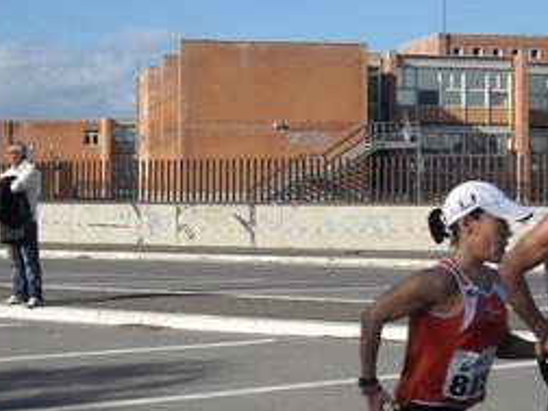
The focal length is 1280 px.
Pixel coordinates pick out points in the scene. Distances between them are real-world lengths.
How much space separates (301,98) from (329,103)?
1.61m

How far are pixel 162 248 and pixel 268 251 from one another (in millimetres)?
3224

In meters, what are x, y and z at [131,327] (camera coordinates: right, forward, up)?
(-1.71, 15.36, -1.46)

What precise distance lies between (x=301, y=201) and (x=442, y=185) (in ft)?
14.0

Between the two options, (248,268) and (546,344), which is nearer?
(546,344)

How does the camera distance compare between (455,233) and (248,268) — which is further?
(248,268)

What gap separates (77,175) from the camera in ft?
130

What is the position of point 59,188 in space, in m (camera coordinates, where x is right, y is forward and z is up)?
(-6.59, 39.50, 0.53)

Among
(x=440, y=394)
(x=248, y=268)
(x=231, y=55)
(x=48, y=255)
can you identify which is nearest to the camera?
(x=440, y=394)

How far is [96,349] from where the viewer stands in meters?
13.4

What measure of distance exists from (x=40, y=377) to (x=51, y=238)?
1066 inches

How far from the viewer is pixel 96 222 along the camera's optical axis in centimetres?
3772

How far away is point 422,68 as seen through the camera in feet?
246

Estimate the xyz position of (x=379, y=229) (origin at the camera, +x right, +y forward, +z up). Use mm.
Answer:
(2789, 33889, -635)

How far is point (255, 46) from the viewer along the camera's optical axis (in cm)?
7218

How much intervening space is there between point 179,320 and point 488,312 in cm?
1086

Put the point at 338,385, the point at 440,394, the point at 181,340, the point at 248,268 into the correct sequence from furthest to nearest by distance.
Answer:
the point at 248,268, the point at 181,340, the point at 338,385, the point at 440,394

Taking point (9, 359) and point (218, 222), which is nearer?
point (9, 359)

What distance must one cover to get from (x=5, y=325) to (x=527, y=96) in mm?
61352

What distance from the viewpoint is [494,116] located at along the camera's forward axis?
74.0 m

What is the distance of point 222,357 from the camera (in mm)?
12713

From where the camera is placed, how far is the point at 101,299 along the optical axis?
702 inches

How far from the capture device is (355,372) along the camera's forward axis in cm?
1171
